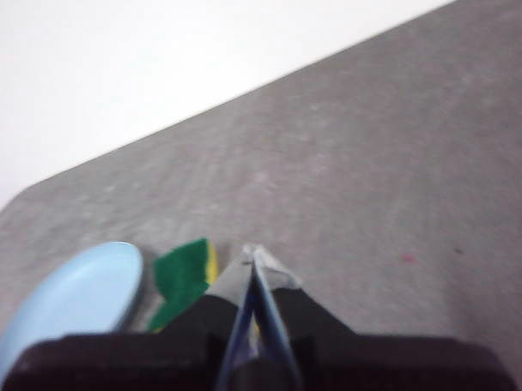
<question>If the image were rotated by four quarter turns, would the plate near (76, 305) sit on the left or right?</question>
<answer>left</answer>
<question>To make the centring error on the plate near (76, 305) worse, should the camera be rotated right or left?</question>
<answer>right</answer>
